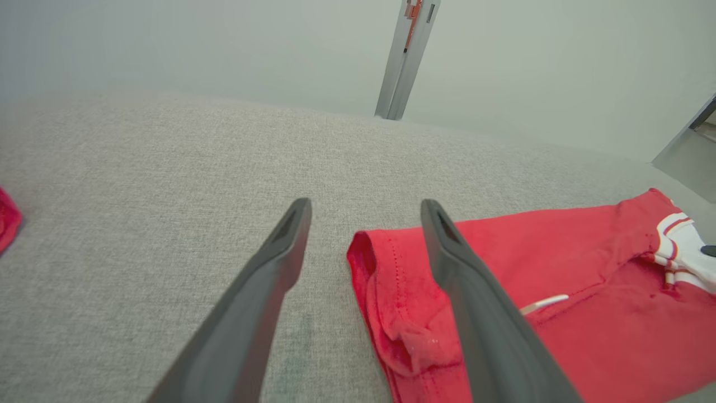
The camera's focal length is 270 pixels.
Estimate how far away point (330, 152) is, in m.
0.281
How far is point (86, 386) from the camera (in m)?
0.113
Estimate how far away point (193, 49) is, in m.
0.558
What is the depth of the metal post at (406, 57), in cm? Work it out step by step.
Physical size ~ 7.6 cm
Endpoints: (389, 51), (420, 62)
Size in the image = sqrt((420 - 389)**2 + (62 - 51)**2) = 33 px
Depth = focal length * physical size / size in the image = 270 * 7.6 / 33 = 62.2 cm
